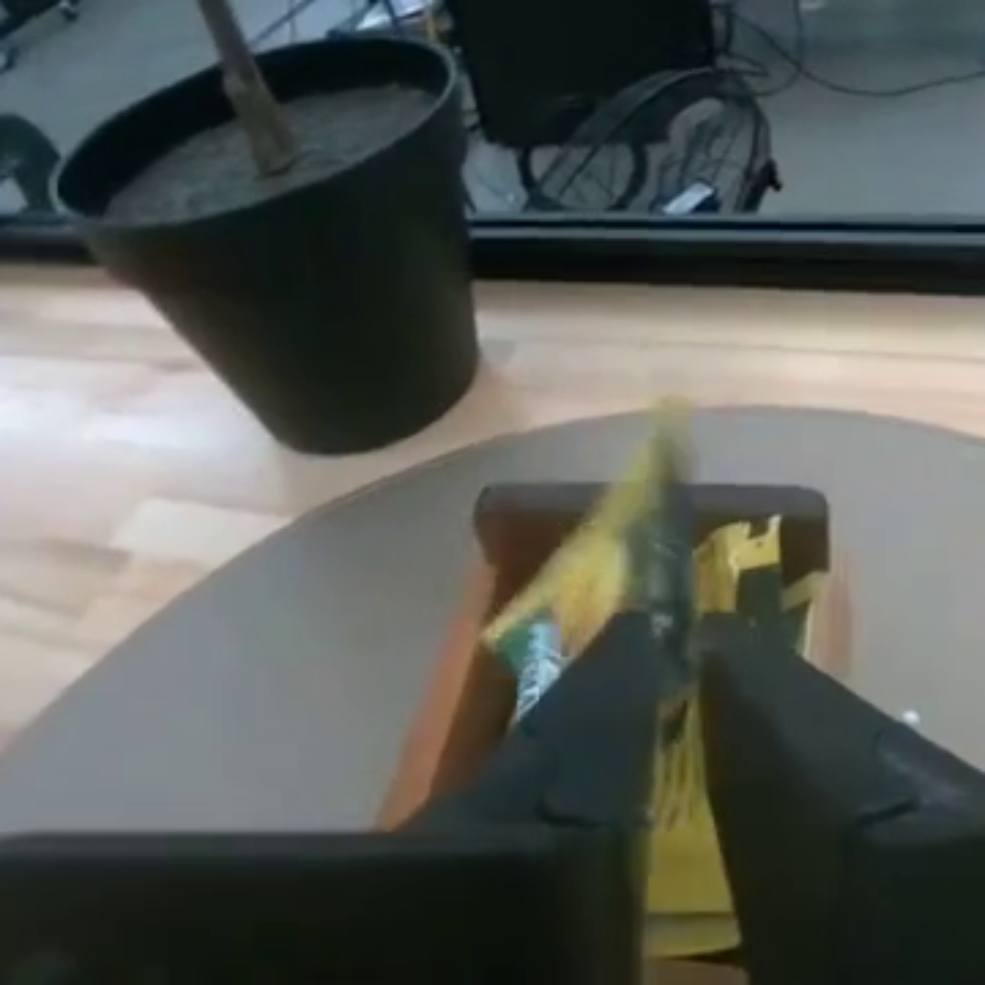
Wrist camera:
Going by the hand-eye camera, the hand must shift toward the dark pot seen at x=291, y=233 up.
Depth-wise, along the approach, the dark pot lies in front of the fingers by 13.8 cm.
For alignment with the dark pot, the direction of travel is left.
